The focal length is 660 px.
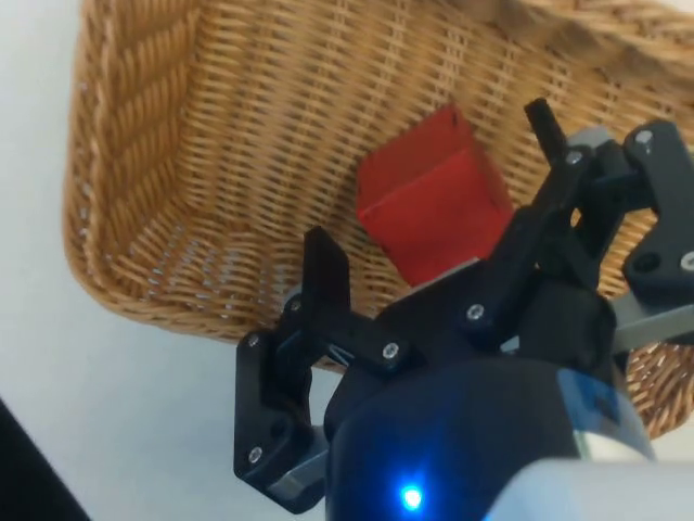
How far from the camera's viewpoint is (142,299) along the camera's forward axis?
291 millimetres

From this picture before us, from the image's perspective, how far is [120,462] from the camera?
462 mm

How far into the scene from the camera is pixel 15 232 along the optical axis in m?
0.352

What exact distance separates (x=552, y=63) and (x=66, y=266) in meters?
0.268

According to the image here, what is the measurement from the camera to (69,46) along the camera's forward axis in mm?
293

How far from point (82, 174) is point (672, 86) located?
0.768 ft

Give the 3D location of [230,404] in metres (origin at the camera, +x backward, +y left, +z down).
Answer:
(-0.423, 0.076, 0.084)

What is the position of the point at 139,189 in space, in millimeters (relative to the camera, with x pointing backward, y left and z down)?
(-285, 90, -36)

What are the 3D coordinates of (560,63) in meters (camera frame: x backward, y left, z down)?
(-0.276, -0.088, -0.087)

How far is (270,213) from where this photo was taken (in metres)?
0.321

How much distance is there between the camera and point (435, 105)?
288mm

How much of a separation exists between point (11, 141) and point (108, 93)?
0.374 ft

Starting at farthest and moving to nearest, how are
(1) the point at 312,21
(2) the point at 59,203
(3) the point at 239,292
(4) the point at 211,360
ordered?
(4) the point at 211,360 → (2) the point at 59,203 → (3) the point at 239,292 → (1) the point at 312,21

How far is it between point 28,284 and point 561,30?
303 millimetres

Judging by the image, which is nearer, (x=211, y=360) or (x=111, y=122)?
(x=111, y=122)

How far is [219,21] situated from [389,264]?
0.138 m

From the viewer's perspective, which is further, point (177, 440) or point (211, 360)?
point (177, 440)

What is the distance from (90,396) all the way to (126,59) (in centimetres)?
25.9

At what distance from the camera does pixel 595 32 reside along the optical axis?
225mm

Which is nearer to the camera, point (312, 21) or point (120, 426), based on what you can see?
point (312, 21)

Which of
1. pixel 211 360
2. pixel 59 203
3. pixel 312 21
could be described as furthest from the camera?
pixel 211 360

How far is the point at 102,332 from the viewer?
1.284 ft

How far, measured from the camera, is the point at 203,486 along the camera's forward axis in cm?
47.4
